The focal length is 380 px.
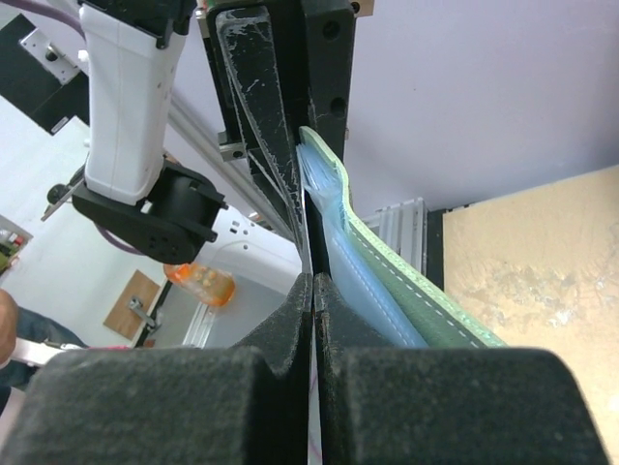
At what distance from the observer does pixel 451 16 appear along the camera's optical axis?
488mm

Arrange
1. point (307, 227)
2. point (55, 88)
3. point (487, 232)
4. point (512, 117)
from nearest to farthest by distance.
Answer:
point (307, 227)
point (512, 117)
point (487, 232)
point (55, 88)

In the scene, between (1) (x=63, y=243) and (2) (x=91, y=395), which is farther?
(1) (x=63, y=243)

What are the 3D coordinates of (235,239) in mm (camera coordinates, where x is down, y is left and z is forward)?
(2, 90, 424)

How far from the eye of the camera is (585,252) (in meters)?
0.500

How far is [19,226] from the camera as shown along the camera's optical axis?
2194 mm

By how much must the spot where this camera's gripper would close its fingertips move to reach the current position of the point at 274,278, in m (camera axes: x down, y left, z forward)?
(0.033, 0.048, 0.303)

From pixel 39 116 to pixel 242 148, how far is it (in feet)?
3.381

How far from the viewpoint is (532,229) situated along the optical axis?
56.9 cm

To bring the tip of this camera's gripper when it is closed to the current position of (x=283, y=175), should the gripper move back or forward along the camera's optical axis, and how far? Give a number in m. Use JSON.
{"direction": "forward", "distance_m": 0.035}

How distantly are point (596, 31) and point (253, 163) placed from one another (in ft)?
1.645

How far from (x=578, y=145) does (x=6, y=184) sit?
2.724 m

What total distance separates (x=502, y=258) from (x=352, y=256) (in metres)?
0.524

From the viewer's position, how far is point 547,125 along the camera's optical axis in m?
0.564

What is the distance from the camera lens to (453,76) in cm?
54.4

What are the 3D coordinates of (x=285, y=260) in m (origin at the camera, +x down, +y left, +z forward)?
(0.027, 0.036, 0.451)

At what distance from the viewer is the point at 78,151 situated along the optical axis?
8.176ft

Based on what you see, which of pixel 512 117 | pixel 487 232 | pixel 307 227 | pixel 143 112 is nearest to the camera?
pixel 307 227

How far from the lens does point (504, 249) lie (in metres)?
0.575

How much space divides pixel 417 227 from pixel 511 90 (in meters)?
0.271

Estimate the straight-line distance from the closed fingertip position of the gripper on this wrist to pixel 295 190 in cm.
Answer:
5.5

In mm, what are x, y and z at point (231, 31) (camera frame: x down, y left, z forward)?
(-83, 34, 153)

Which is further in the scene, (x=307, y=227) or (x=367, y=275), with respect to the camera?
(x=307, y=227)

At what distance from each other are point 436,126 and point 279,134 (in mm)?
498

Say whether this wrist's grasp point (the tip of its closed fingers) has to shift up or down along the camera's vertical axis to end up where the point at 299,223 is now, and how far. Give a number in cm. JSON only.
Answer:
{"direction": "up", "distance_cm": 2.3}

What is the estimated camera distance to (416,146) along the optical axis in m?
0.648

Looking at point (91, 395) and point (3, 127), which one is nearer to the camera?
point (91, 395)
